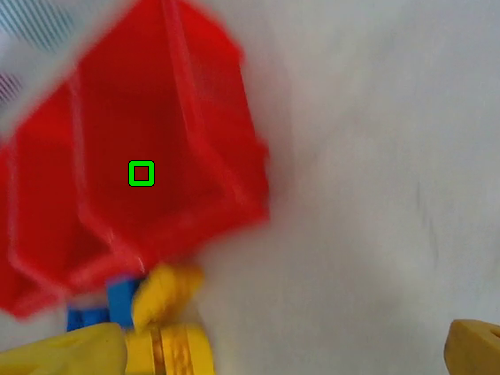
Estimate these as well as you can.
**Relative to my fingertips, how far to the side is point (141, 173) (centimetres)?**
Left 11.8 centimeters

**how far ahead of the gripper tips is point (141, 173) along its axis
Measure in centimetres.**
Approx. 20.8 centimeters

